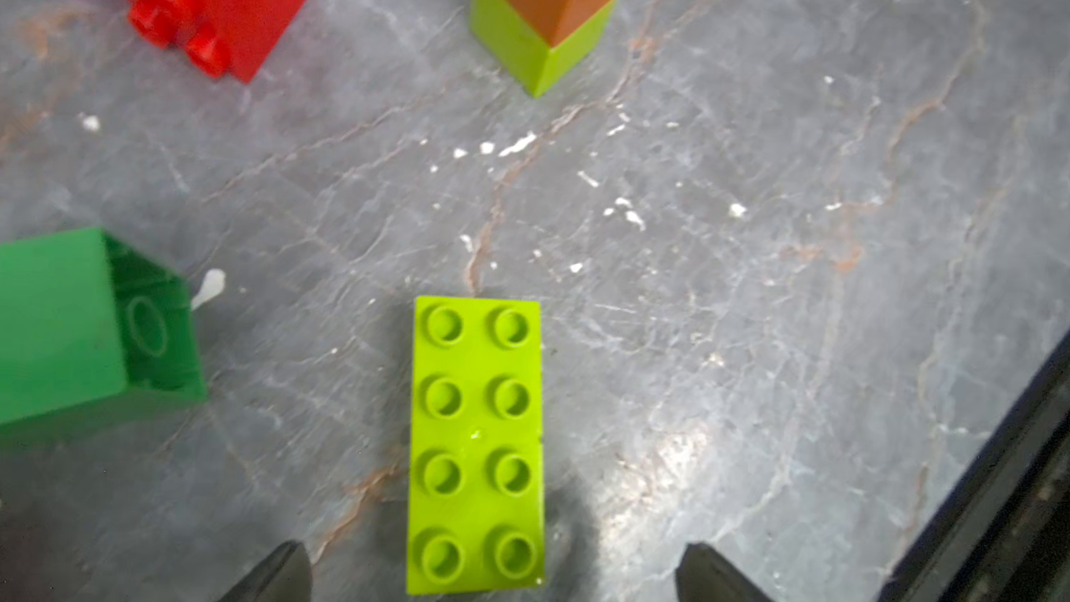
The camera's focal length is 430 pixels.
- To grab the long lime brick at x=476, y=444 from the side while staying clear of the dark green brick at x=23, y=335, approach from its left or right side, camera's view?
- Right
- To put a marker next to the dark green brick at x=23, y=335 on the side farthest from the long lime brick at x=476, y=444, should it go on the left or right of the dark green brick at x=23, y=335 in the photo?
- Left
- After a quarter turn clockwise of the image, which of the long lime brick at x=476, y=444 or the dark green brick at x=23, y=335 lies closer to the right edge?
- The dark green brick
